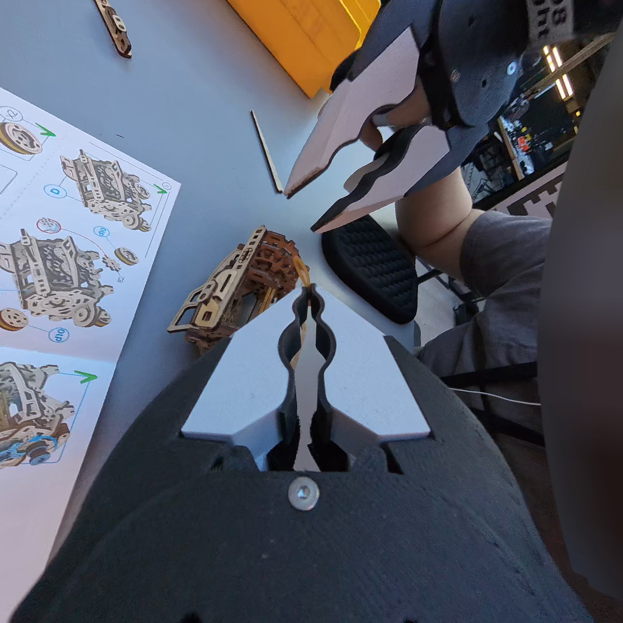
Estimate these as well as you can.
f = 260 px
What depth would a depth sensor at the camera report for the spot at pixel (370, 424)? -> About 66mm
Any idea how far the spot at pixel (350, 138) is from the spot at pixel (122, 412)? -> About 204mm
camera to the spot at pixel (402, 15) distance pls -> About 132mm
